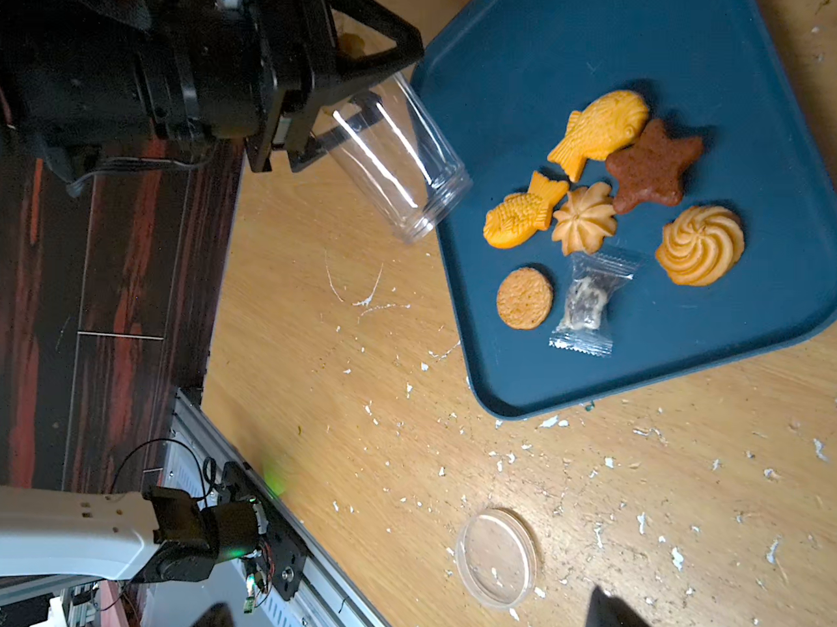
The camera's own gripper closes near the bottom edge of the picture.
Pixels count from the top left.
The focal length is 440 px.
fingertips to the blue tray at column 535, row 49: 36.5 centimetres
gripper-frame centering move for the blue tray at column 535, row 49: right 9.1 centimetres, up 14.4 centimetres
